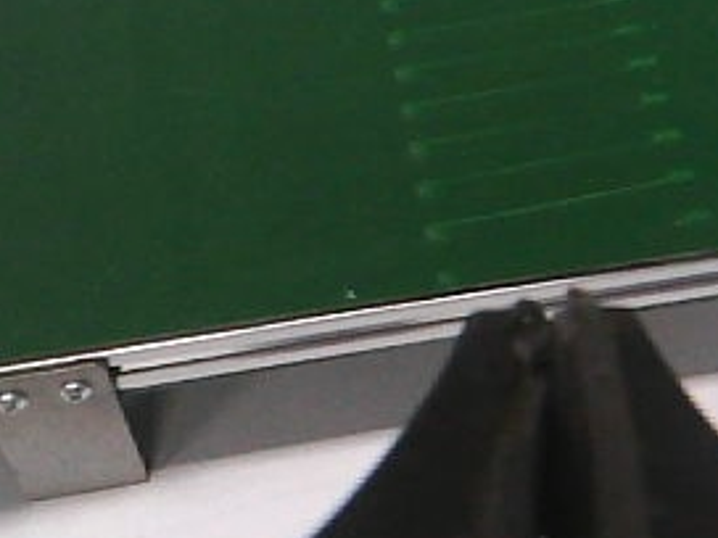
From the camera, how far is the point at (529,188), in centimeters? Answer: Approximately 36.5 centimeters.
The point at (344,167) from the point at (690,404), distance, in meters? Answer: Approximately 0.280 meters.
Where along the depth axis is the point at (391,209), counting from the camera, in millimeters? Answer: Approximately 364 millimeters.
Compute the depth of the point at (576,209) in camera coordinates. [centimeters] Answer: Approximately 36.0 centimeters.
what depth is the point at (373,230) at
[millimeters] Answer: Approximately 361 millimeters.
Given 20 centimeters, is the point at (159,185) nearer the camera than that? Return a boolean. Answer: False
